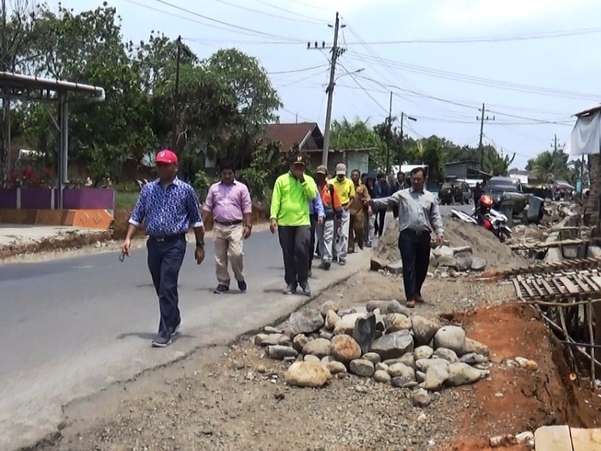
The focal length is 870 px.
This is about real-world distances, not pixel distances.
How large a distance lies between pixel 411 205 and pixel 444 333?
260 cm

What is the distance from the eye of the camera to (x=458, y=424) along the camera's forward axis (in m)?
5.87

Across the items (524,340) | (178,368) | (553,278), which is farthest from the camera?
(553,278)

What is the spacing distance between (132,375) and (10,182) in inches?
678

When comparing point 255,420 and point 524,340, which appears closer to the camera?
point 255,420

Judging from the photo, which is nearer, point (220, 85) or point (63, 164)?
point (63, 164)

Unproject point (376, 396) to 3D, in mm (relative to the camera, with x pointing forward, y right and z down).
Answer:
(6412, 557, 1261)

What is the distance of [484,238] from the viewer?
16.7 metres

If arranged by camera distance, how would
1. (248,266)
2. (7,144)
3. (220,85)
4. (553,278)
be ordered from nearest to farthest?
(553,278), (248,266), (7,144), (220,85)

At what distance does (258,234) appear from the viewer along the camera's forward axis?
22177 millimetres

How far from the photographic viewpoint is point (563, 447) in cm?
487

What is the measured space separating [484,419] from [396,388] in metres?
0.86

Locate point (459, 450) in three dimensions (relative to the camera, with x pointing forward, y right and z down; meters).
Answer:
(5.34, 0.97, 1.38)

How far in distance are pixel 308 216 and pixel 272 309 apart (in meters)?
1.47

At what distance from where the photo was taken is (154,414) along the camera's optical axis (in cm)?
564

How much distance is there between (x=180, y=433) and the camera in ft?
17.5

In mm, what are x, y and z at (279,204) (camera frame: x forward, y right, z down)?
(10259, -250, -248)

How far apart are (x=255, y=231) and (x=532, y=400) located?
58.9 feet

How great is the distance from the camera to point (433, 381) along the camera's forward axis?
259 inches

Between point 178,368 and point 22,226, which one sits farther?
point 22,226

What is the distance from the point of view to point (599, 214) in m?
18.4

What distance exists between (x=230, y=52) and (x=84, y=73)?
12.8m

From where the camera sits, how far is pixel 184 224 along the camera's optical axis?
7.31 m
